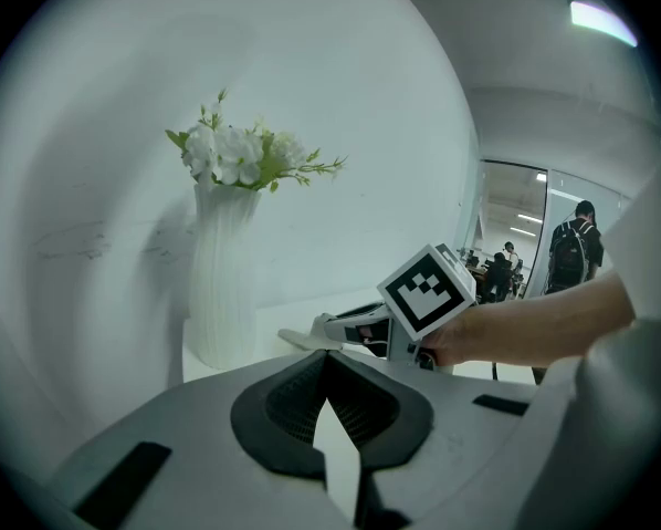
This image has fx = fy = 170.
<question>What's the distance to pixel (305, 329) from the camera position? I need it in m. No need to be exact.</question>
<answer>0.33 meters</answer>
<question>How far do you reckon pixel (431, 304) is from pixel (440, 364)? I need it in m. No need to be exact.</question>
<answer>0.09 meters</answer>
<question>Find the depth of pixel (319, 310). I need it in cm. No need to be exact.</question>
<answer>41 centimeters</answer>
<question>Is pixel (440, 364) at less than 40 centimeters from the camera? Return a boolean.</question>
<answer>true</answer>
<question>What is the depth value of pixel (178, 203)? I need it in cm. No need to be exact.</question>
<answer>22 centimeters</answer>
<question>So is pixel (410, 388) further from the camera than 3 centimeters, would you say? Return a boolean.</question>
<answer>true</answer>
